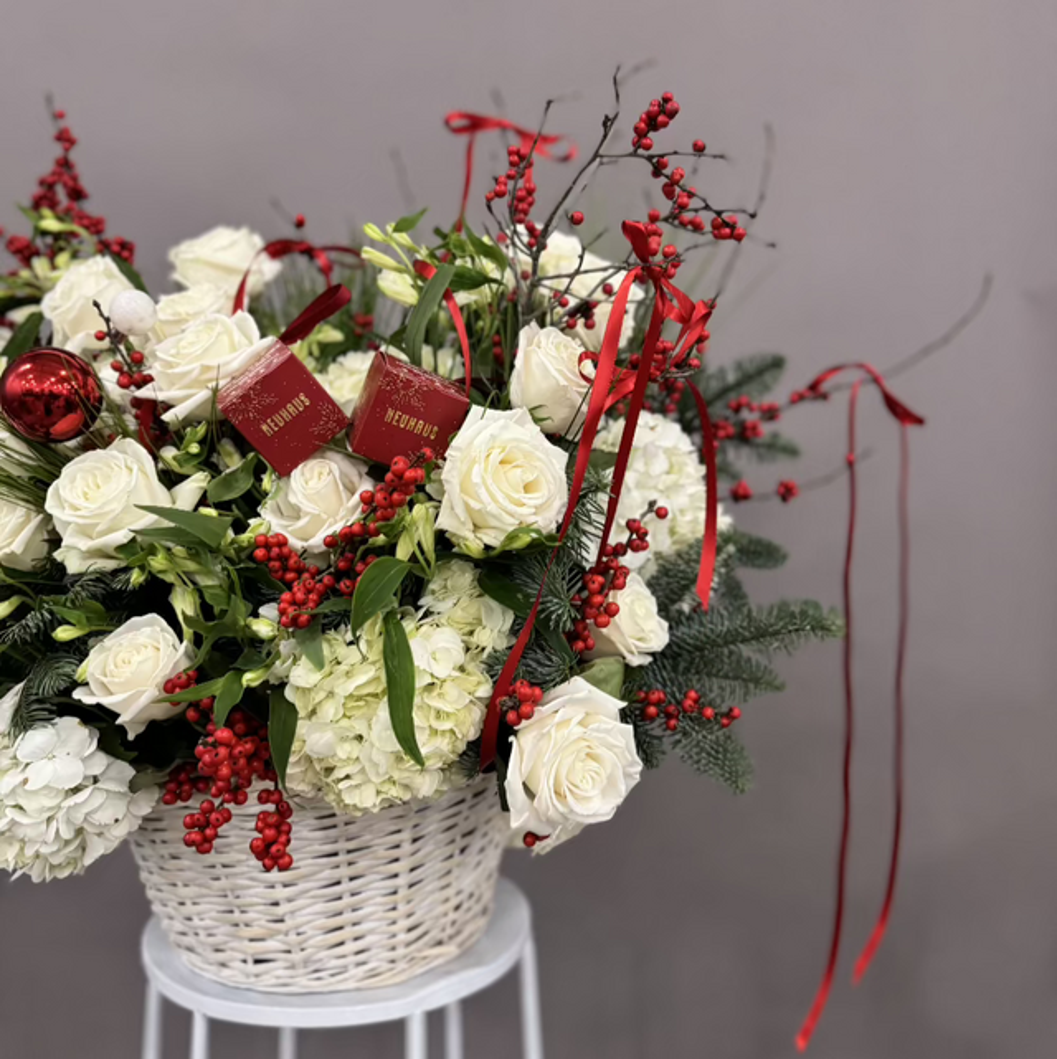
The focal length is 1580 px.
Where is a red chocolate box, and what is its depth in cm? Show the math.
Pixel: (281, 408)
Edges: (243, 372), (321, 446)
Apparent span = sqrt((321 - 243)^2 + (446 - 372)^2) = 108 px
Physical span ≈ 7.2 cm
Depth = focal length * physical span / apparent span = 1580 * 7.2 / 108 = 105.3 cm
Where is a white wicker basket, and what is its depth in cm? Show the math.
Pixel: (327, 891)
Edges: (156, 911), (496, 874)
Apparent span = sqrt((496 - 156)^2 + (911 - 874)^2) = 342 px
Physical span ≈ 24.5 cm
Depth = focal length * physical span / apparent span = 1580 * 24.5 / 342 = 113.2 cm
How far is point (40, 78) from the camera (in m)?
1.530
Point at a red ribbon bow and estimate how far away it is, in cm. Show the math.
Pixel: (595, 410)
Edges: (491, 762), (674, 286)
Apparent span = sqrt((674 - 491)^2 + (762 - 286)^2) = 510 px
Physical span ≈ 33.0 cm
Depth = focal length * physical span / apparent span = 1580 * 33.0 / 510 = 102.2 cm
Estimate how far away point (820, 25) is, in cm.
154.8
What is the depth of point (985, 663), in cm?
158.5
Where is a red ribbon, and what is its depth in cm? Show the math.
Pixel: (846, 661)
Edges: (801, 1048), (881, 379)
Apparent span = sqrt((881 - 801)^2 + (1048 - 379)^2) = 674 px
Physical span ≈ 53.9 cm
Depth = focal length * physical span / apparent span = 1580 * 53.9 / 674 = 126.4 cm
